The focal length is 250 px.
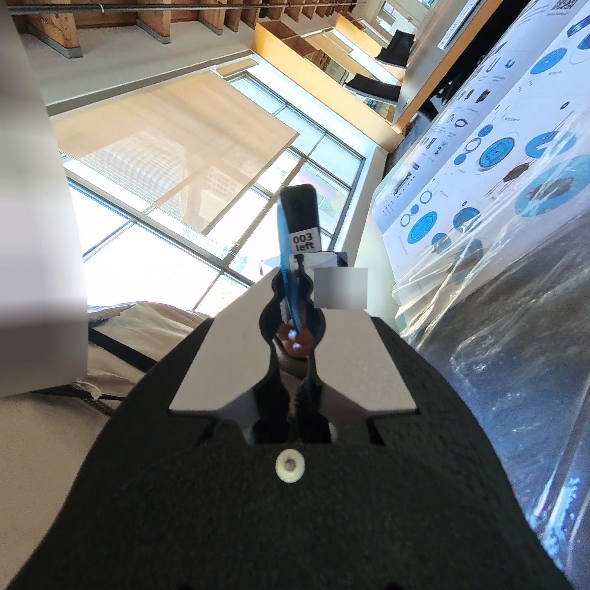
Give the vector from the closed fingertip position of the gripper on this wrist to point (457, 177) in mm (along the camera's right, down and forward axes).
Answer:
(168, -106, 103)

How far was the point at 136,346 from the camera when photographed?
0.942ft

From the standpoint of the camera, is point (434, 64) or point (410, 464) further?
point (434, 64)

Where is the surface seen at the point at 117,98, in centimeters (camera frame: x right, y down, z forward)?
(-158.2, -174.9, 220.6)

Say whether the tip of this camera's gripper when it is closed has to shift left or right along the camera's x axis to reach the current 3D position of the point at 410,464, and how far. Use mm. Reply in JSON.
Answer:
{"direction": "right", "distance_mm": 24}

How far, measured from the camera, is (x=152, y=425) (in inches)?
2.38

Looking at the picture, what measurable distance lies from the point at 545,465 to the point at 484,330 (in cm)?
6.8

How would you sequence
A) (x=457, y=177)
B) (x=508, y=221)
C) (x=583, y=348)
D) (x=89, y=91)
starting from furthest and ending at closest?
(x=89, y=91) > (x=457, y=177) > (x=508, y=221) > (x=583, y=348)

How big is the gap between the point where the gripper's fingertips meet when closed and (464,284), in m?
0.120

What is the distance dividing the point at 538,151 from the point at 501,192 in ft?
0.107

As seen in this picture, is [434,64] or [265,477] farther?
[434,64]

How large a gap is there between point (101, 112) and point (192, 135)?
714 mm

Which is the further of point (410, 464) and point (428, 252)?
point (428, 252)

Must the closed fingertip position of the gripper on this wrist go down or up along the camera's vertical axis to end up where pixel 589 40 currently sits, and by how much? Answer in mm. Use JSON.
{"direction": "up", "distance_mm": 175}

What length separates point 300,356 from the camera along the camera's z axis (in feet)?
0.924

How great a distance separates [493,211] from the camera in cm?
18.4

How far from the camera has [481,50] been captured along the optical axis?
64.1 cm

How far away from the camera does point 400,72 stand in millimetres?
4634

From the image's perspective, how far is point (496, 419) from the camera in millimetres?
112

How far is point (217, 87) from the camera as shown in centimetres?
301.8

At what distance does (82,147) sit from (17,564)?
2578mm

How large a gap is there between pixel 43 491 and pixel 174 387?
0.200m

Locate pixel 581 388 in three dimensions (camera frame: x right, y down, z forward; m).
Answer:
(0.108, 0.035, 0.093)

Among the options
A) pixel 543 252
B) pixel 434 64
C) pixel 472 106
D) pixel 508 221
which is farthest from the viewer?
pixel 434 64

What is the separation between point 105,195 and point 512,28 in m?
2.378

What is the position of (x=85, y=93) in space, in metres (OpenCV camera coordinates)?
(-1.703, -1.635, 2.013)

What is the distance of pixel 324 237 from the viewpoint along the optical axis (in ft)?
10.011
